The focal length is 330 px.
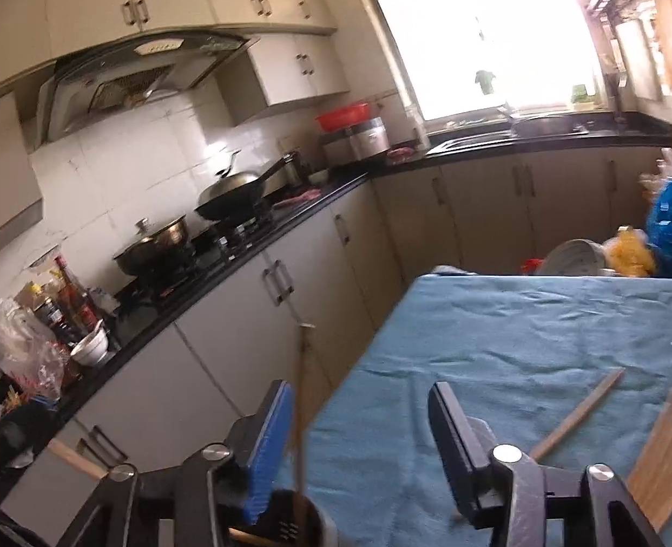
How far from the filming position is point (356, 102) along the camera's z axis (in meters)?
1.91

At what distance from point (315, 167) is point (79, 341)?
5.306 ft

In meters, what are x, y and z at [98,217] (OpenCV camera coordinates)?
(-0.943, -0.240, 1.062)

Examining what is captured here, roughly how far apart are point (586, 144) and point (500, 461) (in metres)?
1.36

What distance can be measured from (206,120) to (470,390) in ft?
5.39

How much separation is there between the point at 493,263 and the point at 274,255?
992 mm

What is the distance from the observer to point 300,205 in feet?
4.28

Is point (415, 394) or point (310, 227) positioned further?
point (310, 227)

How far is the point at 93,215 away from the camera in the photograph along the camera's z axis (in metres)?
1.05

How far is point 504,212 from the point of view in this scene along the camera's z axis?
49.96 inches

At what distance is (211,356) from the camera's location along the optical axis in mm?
895

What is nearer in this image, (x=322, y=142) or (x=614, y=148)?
(x=614, y=148)

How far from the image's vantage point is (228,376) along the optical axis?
3.068 ft

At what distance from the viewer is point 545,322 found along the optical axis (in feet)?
1.17

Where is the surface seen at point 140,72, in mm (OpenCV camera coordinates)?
(-704, -730, 873)

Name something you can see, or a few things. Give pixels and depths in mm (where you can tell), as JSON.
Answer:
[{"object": "brown chopstick", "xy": [301, 405]}, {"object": "blue cloth", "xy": [527, 329], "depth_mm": 361}, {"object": "bench", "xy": [473, 343], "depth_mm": 382}]

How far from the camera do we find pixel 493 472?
64mm
